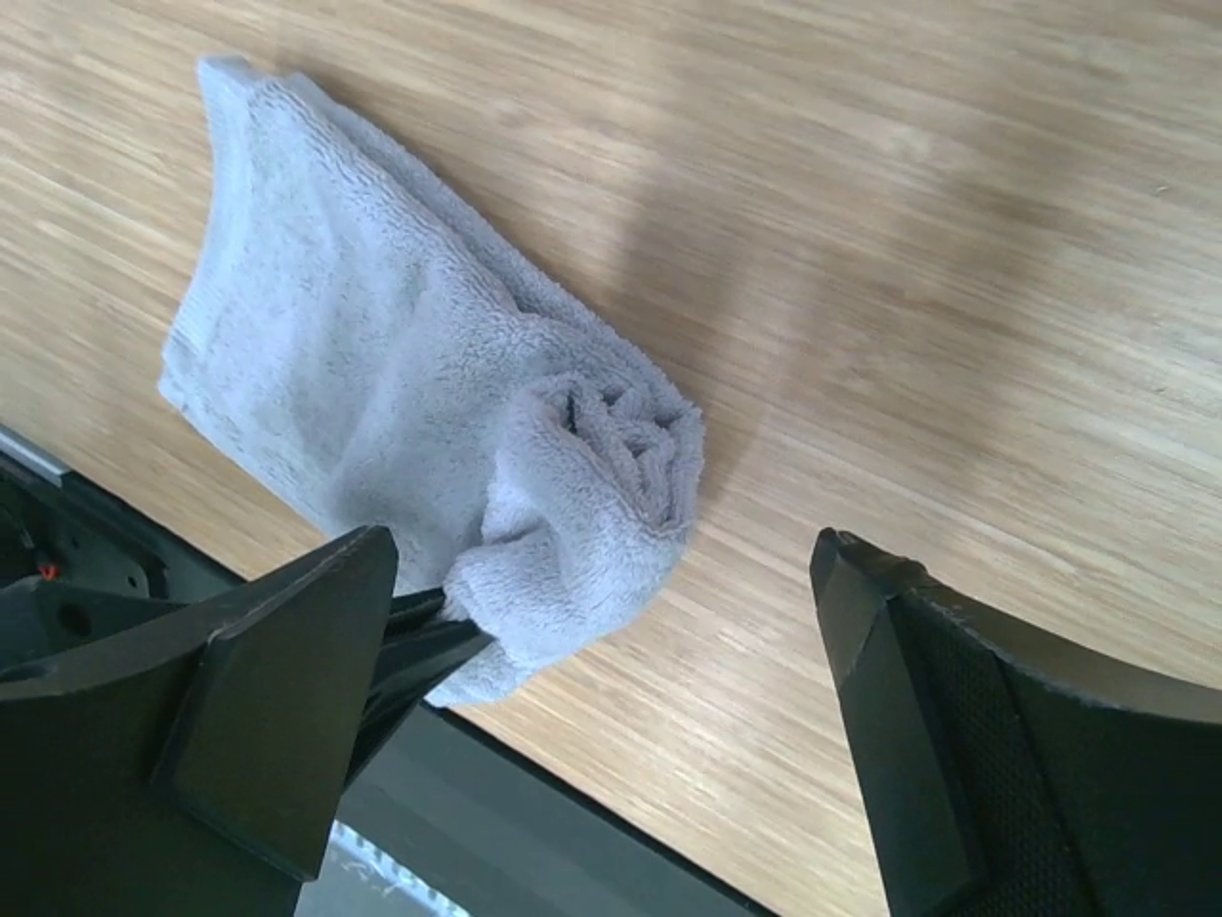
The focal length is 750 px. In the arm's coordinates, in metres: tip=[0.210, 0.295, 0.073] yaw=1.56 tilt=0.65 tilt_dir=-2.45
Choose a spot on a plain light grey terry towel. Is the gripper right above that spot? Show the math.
Plain light grey terry towel: pixel (367, 348)
Spot straight below the gripper: (664, 486)
Gap right in the picture ≈ -0.101 m
Gap up in the picture ≈ 0.019 m
Picture right, in the arm's axes = (cos(yaw), sin(yaw)) = (cos(1.56), sin(1.56)) = (0.011, 1.000)
Picture up, in the arm's axes = (-sin(yaw), cos(yaw)) = (-1.000, 0.011)
Move = gap right × picture right + gap up × picture up = -0.101 × (0.011, 1.000) + 0.019 × (-1.000, 0.011) = (-0.020, -0.101) m
Target = tip + move = (0.210, 0.295) + (-0.020, -0.101) = (0.190, 0.194) m
Distance to move = √((-0.020)² + (-0.101)²) = 0.103 m
Lined up (within 0.02 m)? 0.103 ≥ 0.02, so no
